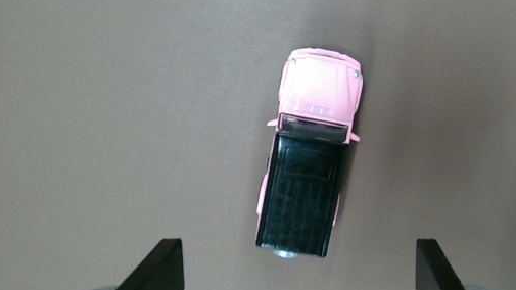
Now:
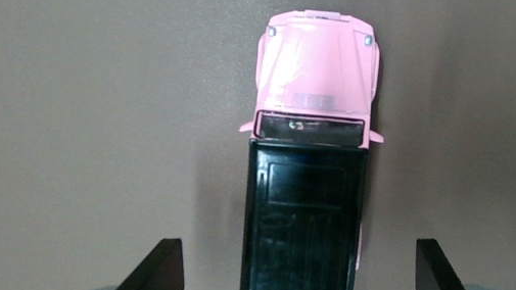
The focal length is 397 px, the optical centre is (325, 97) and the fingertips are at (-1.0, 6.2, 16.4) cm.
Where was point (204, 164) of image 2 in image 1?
[237, 143]
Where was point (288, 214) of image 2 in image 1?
[295, 180]
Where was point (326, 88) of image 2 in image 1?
[325, 102]
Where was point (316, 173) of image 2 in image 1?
[314, 156]
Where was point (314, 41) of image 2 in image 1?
[320, 71]
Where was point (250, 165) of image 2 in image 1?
[274, 147]
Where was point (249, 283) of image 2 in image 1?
[265, 221]
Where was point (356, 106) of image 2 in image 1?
[343, 116]
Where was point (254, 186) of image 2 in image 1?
[275, 160]
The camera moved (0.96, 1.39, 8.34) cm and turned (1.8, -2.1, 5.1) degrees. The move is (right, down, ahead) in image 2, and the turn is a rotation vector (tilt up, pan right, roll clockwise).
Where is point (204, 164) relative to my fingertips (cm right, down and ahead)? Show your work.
Match in image 1: (237, 143)
Lens distortion: small
Without the rotation = (237, 143) rotated by (-1.8, 2.1, -5.1) degrees = (257, 162)
Parallax in x = 257 − 204 = 53 px
Pixels from centre = 257 − 325 = -68 px
Depth = (focal length × move right − pixels from centre × move ahead) ÷ parallax = (397 × 0.96 − (-68) × 8.34) ÷ 53 = (381.12 − (-567.12)) ÷ 53 = 948.24 ÷ 53 = 17.9 cm
Right of the camera = (x − centre x) × depth ÷ focal length = (204 − 325) × 17.9 ÷ 397 = -5.5 cm
Down from the camera = (y − centre y) × depth ÷ focal length = (164 − 97) × 17.9 ÷ 397 = 3.0 cm
Offset = (right, down, depth) − fingertips = (-5.5, 3.0, 17.9) − (-1.0, 6.2, 16.4) = (-4.5, -3.2, 1.5) cm
Would closing now pinch that exact spot? no
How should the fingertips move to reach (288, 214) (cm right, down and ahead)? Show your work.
Match in image 1: (295, 180)
Lens distortion: small
Without the rotation = (295, 180) rotated by (-1.8, 2.1, -5.1) degrees = (318, 195)
Parallax in x = 318 − 288 = 30 px
Pixels from centre = 318 − 325 = -7 px
Depth = (focal length × move right − pixels from centre × move ahead) ÷ parallax = (397 × 0.96 − (-7) × 8.34) ÷ 30 = (381.12 − (-58.38)) ÷ 30 = 439.5 ÷ 30 = 14.7 cm
Right of the camera = (x − centre x) × depth ÷ focal length = (288 − 325) × 14.7 ÷ 397 = -1.4 cm
Down from the camera = (y − centre y) × depth ÷ focal length = (214 − 97) × 14.7 ÷ 397 = 4.3 cm
Offset = (right, down, depth) − fingertips = (-1.4, 4.3, 14.7) − (-1.0, 6.2, 16.4) = (-0.4, -1.9, -1.7) cm
Would closing now pinch that exact spot? no
